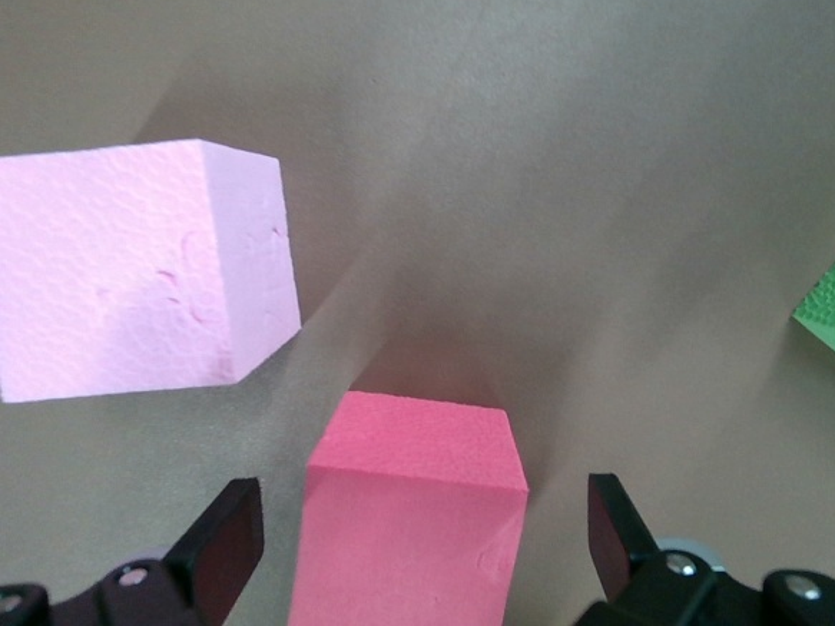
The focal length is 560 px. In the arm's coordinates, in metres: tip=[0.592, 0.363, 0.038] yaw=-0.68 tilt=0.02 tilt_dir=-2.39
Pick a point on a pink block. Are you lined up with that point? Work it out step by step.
Pink block: at (148, 275)
Where the gripper would land: (425, 486)
Gap right in the image ≈ -0.065 m
Gap up in the image ≈ 0.066 m
Image right, in the arm's axes = (cos(yaw), sin(yaw)) = (cos(-0.68), sin(-0.68)) = (0.778, -0.629)
Image up, in the arm's axes = (-sin(yaw), cos(yaw)) = (0.629, 0.778)
Move = gap right × image right + gap up × image up = -0.065 × (0.778, -0.629) + 0.066 × (0.629, 0.778) = (-0.009, 0.092) m
Target = tip + move = (0.592, 0.363) + (-0.009, 0.092) = (0.583, 0.455) m
Length of the move = √((-0.009)² + 0.092²) = 0.092 m
Lined up (within 0.02 m)? 0.092 ≥ 0.02, so no
